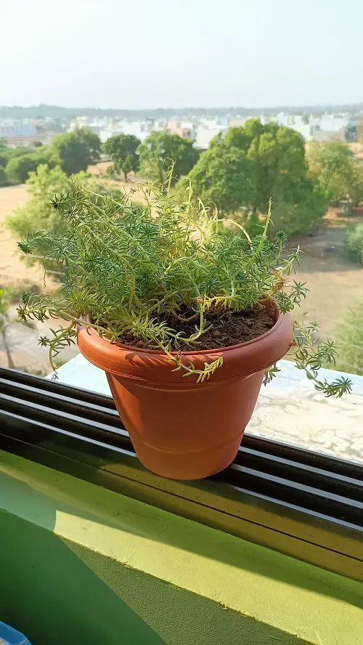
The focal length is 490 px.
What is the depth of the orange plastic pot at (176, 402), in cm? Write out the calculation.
Edge pixels: (77, 343), (292, 343)
Actual size ≈ 28.4 cm
Size in pixels = 292 - 77 = 215 px
Depth = focal length × actual size / size in pixels = 490 × 28.4 / 215 = 64.7 cm
